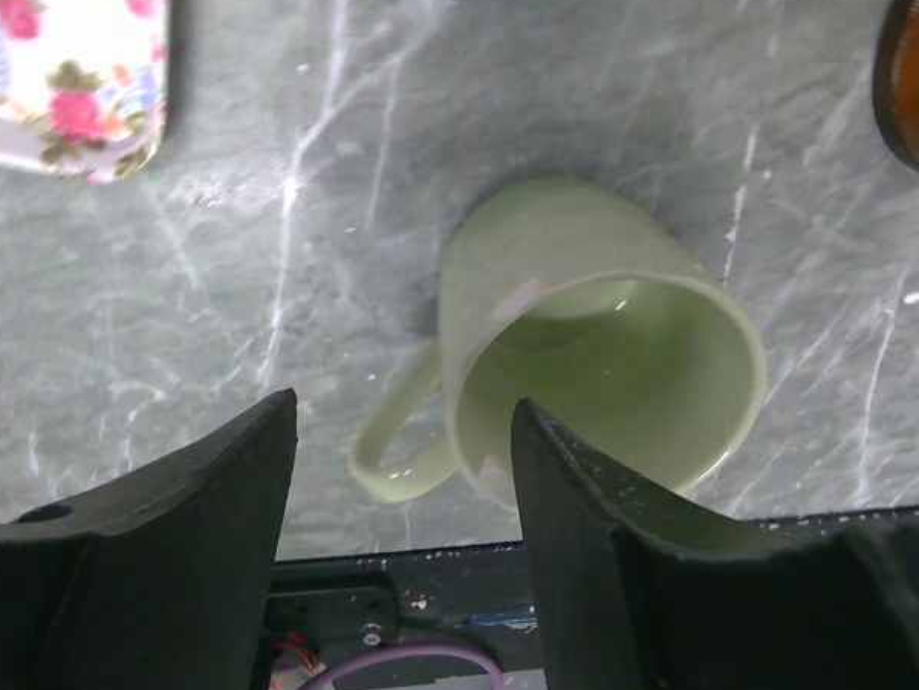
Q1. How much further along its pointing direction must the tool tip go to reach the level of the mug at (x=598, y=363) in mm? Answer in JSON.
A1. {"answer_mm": 60}

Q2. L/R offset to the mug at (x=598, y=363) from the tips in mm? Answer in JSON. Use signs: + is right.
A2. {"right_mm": 72}

